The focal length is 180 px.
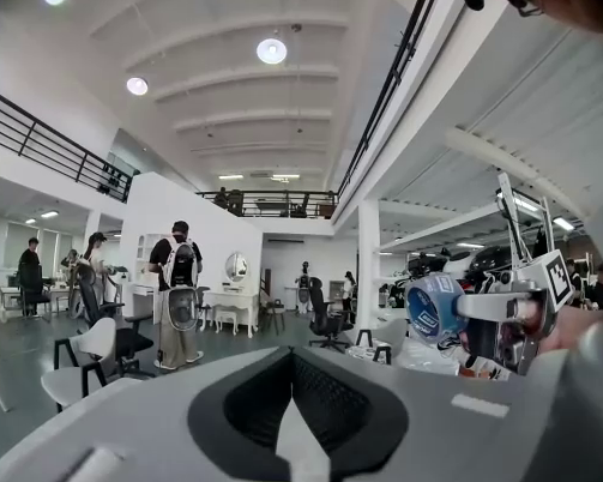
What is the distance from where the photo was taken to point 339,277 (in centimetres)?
526.2

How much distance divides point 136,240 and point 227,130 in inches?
200.01

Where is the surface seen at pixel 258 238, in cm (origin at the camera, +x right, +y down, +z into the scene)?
(-95.0, -7.4, 392.6)

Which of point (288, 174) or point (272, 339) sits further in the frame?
point (288, 174)

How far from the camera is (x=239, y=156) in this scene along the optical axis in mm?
7569

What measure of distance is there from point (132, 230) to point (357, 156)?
229.60 inches

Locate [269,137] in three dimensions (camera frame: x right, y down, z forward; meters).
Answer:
(-1.218, -4.083, 6.598)

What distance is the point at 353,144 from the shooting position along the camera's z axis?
18.869 ft

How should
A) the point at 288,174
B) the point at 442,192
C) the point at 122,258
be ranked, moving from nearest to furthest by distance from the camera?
the point at 442,192 → the point at 122,258 → the point at 288,174

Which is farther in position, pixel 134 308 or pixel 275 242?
pixel 275 242

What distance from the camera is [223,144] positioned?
6.836m

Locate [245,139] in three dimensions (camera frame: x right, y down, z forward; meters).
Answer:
(-2.204, -4.118, 6.676)

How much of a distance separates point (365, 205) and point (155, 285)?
4.678 meters

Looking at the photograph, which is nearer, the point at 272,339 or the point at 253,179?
the point at 272,339

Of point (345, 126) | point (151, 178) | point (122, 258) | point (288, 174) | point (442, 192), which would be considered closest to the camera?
point (442, 192)

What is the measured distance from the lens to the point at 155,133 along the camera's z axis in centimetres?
480.9

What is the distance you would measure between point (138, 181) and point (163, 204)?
56.77 inches

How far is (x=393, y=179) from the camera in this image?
223.8cm

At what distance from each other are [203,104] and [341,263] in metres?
7.029

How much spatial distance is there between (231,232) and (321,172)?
6106 mm

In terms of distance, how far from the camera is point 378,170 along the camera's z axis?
2318 mm

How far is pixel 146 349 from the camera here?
184.9cm

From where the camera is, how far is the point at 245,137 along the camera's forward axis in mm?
6528
